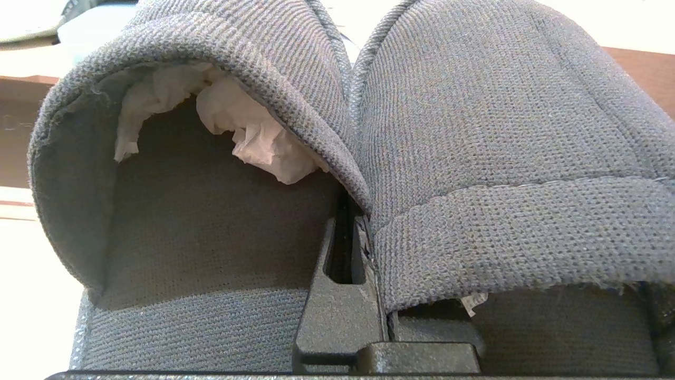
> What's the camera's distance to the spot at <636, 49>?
Approximately 25.9 in
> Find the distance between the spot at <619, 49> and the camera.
Approximately 25.9 in
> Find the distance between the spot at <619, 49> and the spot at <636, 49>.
Approximately 1.3 in
